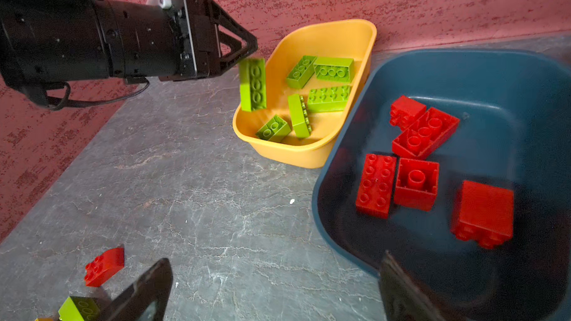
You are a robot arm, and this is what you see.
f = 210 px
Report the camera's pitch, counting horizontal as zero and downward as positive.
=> 52 deg.
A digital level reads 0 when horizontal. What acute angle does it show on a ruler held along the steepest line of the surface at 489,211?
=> 2 deg.
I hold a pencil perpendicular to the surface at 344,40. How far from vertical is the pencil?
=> 82 deg.
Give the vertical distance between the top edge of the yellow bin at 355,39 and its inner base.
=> 0.064 meters.
